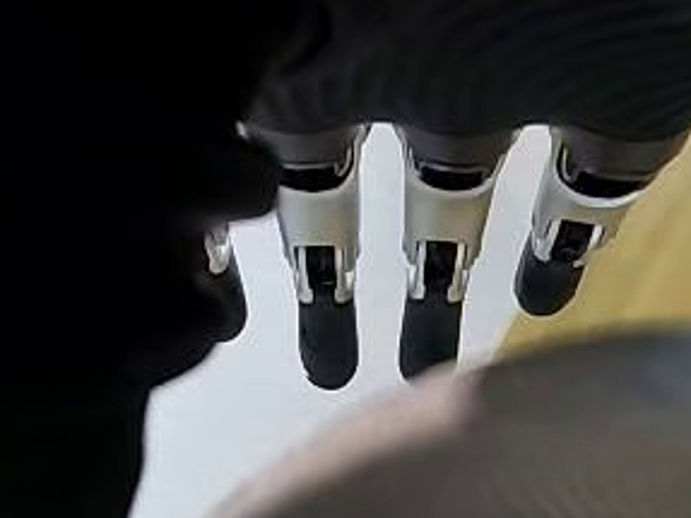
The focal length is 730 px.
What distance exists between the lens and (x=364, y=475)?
3.31 inches

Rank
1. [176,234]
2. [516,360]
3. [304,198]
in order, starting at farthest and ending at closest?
[304,198]
[516,360]
[176,234]

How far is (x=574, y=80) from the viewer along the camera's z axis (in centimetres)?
7.6

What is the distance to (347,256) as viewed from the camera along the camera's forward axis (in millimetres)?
132

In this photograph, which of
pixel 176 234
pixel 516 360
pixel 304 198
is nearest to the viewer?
pixel 176 234

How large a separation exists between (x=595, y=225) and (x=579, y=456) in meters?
0.05

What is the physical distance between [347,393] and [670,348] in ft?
0.60

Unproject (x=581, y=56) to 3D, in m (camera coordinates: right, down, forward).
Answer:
(0.022, -0.018, 0.072)

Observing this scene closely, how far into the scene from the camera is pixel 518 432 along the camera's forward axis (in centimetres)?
8.6

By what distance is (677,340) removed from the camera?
0.287 ft

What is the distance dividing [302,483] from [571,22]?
55 mm

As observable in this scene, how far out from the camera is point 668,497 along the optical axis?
93mm

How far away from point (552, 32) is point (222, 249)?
3.6 cm

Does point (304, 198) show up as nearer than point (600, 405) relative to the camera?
No

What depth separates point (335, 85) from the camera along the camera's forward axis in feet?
0.24

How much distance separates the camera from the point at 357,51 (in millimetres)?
69

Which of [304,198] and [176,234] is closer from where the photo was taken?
[176,234]

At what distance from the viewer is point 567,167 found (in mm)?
113

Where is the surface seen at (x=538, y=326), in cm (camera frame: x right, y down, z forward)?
(5.5, 1.9, 20.4)

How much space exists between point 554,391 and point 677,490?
26 millimetres

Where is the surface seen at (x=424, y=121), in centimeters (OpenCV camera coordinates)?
(0.9, -1.4, 8.1)

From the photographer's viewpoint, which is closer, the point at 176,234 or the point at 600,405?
the point at 176,234
